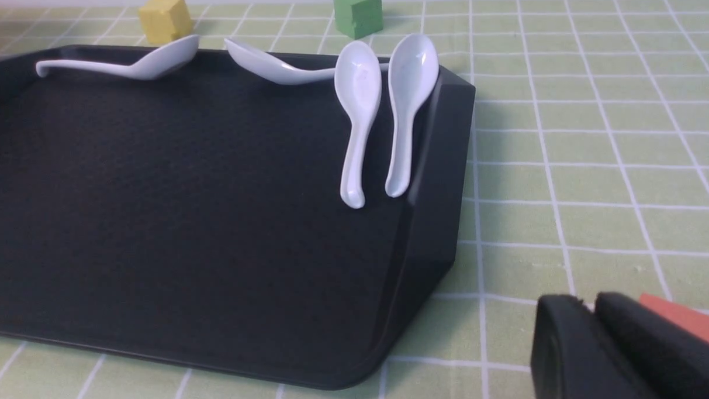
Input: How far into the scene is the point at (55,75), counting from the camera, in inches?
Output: 19.9 inches
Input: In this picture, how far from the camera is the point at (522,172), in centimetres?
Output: 35.8 centimetres
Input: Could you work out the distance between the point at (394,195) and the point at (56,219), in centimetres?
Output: 22.2 centimetres
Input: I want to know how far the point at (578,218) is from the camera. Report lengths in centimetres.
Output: 32.2 centimetres
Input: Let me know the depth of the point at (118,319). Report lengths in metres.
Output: 0.291 metres
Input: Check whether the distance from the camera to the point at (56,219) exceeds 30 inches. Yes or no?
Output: no
